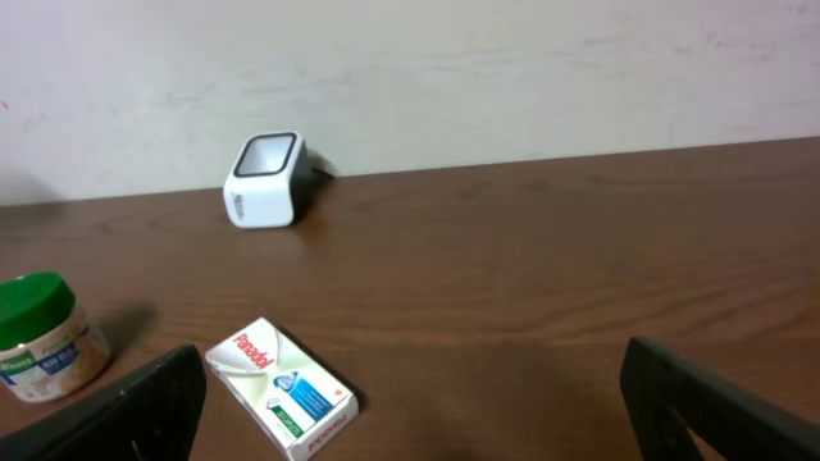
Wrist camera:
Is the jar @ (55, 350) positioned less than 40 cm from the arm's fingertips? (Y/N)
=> Y.
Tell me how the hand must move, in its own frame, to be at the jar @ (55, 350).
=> Left: 26.0 cm / down: 13.7 cm / forward: 16.6 cm.
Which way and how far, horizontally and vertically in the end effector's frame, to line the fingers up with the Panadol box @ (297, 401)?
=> Left: 6.9 cm / down: 13.7 cm.
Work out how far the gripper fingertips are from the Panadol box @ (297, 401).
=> 19.6 cm.
